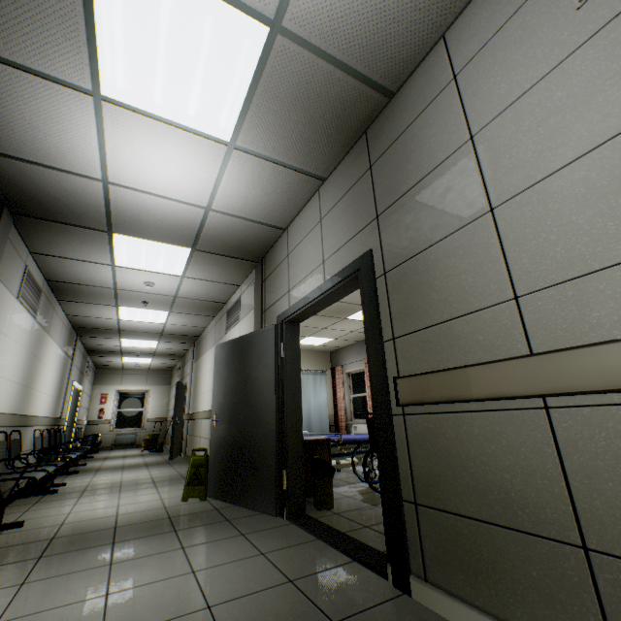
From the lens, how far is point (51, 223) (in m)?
3.72

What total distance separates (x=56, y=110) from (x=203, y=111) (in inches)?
43.7

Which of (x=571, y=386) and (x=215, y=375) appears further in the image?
(x=215, y=375)

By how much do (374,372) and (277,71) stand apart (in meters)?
2.24

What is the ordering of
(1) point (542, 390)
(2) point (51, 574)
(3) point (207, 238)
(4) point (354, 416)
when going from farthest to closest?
(4) point (354, 416) > (3) point (207, 238) > (2) point (51, 574) > (1) point (542, 390)

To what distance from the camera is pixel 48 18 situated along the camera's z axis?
186 cm

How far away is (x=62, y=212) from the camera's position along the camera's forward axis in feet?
11.6

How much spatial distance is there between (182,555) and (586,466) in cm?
270

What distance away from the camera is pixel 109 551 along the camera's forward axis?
99.7 inches

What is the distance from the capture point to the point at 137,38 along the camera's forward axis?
6.46 ft

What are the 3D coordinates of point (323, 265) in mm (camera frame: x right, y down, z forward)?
(130, -449, 3090)

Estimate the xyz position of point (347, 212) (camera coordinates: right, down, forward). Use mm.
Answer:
(339, -893, 2814)

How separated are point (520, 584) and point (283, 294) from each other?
3.17 meters

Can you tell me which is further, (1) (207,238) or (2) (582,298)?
(1) (207,238)

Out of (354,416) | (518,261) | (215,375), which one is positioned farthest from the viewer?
(354,416)

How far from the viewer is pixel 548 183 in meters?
1.38

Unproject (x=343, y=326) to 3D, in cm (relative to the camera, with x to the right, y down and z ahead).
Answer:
(93, 45, 866)

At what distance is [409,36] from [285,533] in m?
3.93

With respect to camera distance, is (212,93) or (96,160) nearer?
(212,93)

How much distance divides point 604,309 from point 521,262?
14.8 inches

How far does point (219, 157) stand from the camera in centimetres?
289

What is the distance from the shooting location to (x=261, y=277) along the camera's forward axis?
467 centimetres

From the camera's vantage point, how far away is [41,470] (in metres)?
3.98
